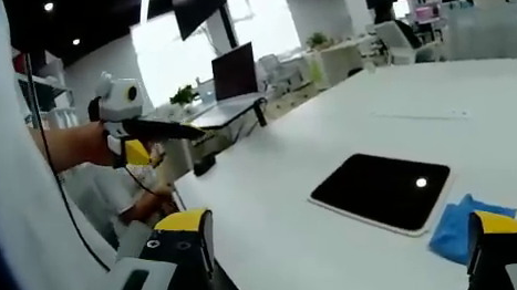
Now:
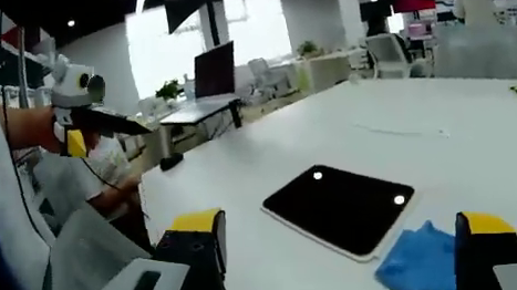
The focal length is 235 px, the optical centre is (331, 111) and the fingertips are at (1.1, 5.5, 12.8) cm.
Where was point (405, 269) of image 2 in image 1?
[456, 238]
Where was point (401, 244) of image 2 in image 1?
[447, 217]
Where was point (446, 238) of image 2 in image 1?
[485, 208]
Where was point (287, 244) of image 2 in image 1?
[338, 228]
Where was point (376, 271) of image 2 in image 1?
[430, 243]
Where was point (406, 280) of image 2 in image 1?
[458, 247]
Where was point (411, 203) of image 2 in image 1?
[449, 180]
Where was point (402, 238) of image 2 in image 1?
[447, 212]
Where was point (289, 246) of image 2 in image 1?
[343, 230]
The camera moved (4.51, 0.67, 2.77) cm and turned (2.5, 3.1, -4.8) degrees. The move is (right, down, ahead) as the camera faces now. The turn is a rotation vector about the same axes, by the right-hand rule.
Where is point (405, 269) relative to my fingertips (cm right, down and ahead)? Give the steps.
Match in image 1: (456, 238)
Lens distortion: too large to triangulate
Estimated depth ≈ 20.7 cm
Right of the camera ≈ 8.2 cm
Down from the camera ≈ 17.5 cm
Offset = (right, down, depth) - fingertips = (8.2, 17.5, 20.7) - (1.1, 5.5, 12.8) = (7.1, 12.0, 7.9) cm
Would the fingertips close on that exact spot? no
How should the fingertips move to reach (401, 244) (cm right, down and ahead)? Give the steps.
Match in image 1: (447, 217)
Lens distortion: too large to triangulate
Estimated depth ≈ 24.6 cm
Right of the camera ≈ 8.6 cm
Down from the camera ≈ 16.3 cm
Offset = (right, down, depth) - fingertips = (8.6, 16.3, 24.6) - (1.1, 5.5, 12.8) = (7.5, 10.8, 11.8) cm
Would the fingertips close on that exact spot? no
